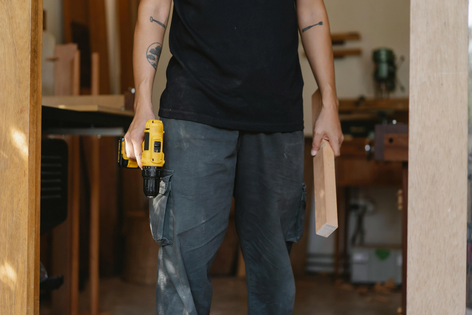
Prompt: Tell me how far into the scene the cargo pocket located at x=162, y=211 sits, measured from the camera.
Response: 163 cm

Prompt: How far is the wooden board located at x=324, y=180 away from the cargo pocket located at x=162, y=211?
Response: 41 cm

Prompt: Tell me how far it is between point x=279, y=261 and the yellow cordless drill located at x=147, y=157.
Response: 49 cm

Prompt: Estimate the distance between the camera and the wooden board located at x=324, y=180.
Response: 162 cm

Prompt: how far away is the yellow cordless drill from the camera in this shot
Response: 158 cm

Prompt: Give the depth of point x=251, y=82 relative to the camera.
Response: 171 cm

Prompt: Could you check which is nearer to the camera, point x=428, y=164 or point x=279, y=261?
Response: point x=428, y=164

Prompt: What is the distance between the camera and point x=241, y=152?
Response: 176 cm

